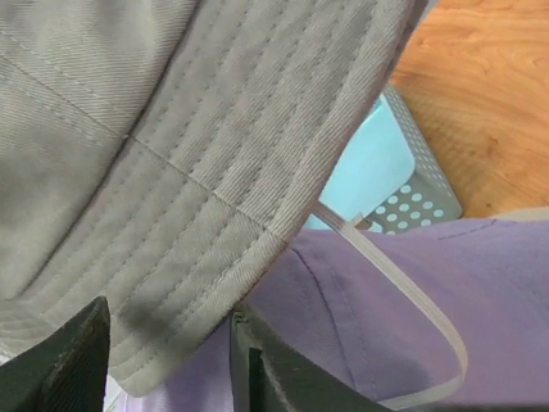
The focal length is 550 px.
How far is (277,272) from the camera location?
181mm

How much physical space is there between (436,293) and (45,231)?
13.0 centimetres

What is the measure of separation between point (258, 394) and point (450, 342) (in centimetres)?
9.6

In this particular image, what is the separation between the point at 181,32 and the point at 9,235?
0.08 m

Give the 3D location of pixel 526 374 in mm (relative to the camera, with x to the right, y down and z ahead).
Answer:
(76, 51, 177)

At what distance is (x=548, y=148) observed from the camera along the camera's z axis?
1.687ft

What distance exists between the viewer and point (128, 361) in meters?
0.16

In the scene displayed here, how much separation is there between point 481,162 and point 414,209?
9.1cm

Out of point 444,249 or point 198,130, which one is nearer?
point 198,130

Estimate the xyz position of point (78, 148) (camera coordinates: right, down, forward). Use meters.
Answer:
(-0.051, -0.015, 0.138)

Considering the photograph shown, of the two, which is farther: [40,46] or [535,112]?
[535,112]

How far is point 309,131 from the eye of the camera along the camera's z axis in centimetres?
13.3

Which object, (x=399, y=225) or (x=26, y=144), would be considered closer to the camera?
(x=26, y=144)

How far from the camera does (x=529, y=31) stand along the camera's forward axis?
2.036 feet

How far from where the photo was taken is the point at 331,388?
8.6 centimetres

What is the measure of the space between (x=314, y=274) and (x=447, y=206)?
39.1 cm

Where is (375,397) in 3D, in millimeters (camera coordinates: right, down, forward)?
(27, 53, 155)

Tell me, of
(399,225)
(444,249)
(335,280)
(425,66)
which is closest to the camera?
(335,280)

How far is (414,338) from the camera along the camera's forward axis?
0.546ft

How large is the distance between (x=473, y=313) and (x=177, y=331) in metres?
0.10

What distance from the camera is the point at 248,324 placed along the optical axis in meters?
0.12

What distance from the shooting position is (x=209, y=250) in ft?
0.47

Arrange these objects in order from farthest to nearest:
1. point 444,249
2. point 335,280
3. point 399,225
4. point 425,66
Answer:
point 425,66 → point 399,225 → point 444,249 → point 335,280
